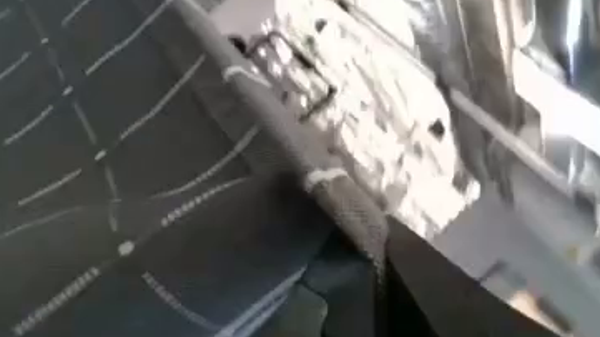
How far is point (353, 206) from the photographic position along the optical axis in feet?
0.331

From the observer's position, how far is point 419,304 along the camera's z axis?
6.9 centimetres

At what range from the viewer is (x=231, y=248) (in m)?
0.110

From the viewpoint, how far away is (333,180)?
0.105m

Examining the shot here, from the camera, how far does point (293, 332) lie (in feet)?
0.198

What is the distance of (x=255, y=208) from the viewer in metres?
0.113

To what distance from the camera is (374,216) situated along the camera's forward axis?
0.329 feet

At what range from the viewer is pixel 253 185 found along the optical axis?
11.7 cm

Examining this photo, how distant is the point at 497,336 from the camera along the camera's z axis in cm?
6.0
